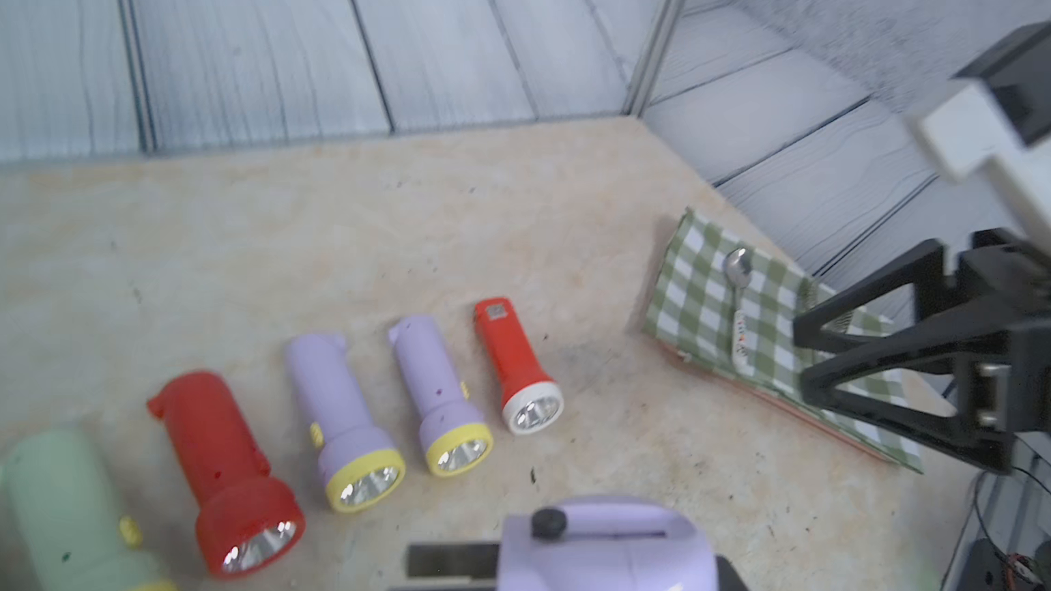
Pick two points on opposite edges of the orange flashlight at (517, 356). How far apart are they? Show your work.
Real size ≈ 11.1 cm
Opposite edges: (499, 297), (540, 429)
Size in the image = sqrt((540 - 499)^2 + (429 - 297)^2) = 138 px
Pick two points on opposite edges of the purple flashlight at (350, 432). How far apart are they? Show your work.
Real size ≈ 11.8 cm
Opposite edges: (321, 333), (372, 503)
Size in the image = sqrt((372 - 321)^2 + (503 - 333)^2) = 177 px
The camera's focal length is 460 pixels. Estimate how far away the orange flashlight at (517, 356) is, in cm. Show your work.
Distance = focal length * real size / size in the image = 460 * 11.1 / 138 = 37.0 cm
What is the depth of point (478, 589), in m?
0.075
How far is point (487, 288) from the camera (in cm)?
44.2
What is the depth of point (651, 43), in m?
0.743
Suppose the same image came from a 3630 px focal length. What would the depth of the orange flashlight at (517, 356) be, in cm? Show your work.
Distance = focal length * real size / size in the image = 3630 * 11.1 / 138 = 292.0 cm
